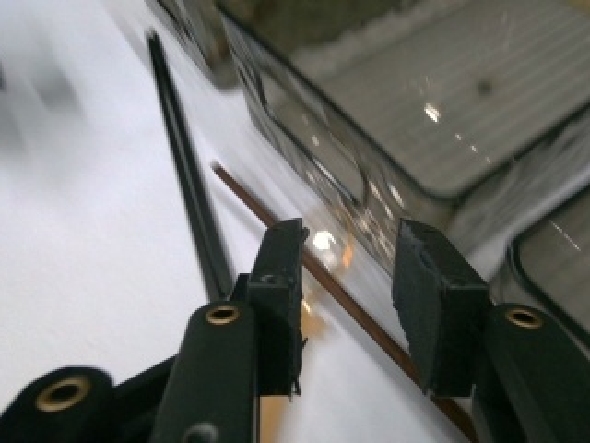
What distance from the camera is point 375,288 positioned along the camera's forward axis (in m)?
0.18

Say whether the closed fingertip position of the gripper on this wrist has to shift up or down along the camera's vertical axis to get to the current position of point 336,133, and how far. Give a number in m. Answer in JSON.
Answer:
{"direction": "up", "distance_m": 0.040}

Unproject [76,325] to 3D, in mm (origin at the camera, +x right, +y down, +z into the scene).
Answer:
(-105, 50, 196)

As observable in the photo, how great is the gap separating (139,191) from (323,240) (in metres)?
0.11

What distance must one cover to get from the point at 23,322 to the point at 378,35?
10.58 inches

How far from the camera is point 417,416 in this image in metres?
0.16

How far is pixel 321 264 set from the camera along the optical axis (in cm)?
19.3

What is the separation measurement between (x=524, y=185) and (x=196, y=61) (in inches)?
8.83

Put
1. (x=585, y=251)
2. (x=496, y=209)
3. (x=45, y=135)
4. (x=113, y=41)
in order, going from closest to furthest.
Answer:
(x=496, y=209) → (x=585, y=251) → (x=45, y=135) → (x=113, y=41)

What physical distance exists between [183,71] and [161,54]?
27 mm

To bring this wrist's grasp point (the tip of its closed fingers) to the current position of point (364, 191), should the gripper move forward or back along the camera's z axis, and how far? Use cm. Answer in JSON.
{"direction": "forward", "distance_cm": 4.5}

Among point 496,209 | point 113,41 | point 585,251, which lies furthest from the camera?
point 113,41

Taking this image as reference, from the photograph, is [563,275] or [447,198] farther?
[563,275]

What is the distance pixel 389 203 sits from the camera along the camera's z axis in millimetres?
144

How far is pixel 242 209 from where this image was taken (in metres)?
0.22

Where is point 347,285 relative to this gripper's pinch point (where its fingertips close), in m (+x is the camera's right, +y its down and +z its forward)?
(0.012, 0.023, 0.075)

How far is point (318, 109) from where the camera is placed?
0.503 feet

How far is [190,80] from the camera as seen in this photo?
0.28 meters

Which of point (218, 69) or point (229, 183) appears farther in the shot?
point (218, 69)

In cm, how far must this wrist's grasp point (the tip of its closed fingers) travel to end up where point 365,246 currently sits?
8.0

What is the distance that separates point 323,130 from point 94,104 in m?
0.20

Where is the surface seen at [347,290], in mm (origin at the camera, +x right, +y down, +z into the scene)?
(25, 32, 186)

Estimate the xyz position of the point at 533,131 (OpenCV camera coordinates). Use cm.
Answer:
(13.5, -5.1, 22.1)

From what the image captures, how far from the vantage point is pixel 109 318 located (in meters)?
0.20

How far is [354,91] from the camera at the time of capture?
25.6 cm

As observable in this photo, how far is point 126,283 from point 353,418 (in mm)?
126

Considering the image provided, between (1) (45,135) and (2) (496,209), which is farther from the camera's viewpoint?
(1) (45,135)
